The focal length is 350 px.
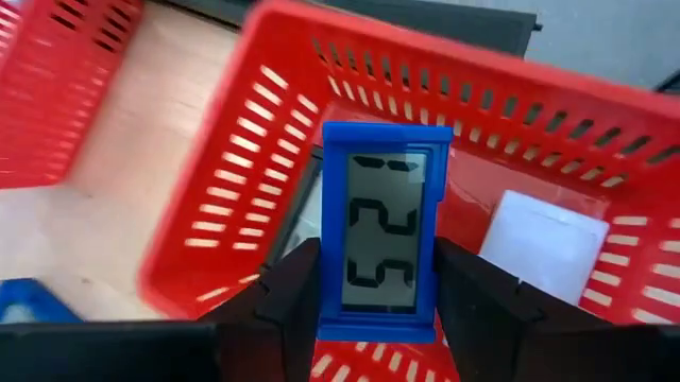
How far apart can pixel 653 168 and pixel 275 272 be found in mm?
111

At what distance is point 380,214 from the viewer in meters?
0.09

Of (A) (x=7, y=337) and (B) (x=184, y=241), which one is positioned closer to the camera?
(A) (x=7, y=337)

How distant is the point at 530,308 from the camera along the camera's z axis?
63mm

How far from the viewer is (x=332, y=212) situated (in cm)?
9.2

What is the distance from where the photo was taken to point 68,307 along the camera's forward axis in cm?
19.9

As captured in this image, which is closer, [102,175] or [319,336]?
[319,336]

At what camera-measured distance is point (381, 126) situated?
8.9 centimetres

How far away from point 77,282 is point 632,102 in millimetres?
265

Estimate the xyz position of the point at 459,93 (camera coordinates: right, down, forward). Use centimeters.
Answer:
(3.8, -3.2, 11.2)

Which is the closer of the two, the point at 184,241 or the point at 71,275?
the point at 184,241

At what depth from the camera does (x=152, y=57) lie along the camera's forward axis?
0.20 m

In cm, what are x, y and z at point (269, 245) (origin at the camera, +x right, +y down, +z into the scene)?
(-3.4, 2.5, 15.9)

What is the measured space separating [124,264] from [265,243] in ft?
0.31

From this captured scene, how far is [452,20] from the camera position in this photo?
0.513 feet

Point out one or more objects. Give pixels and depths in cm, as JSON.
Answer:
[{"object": "blue digital clock", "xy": [385, 239], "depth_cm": 9.3}]

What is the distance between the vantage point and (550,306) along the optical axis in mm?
64
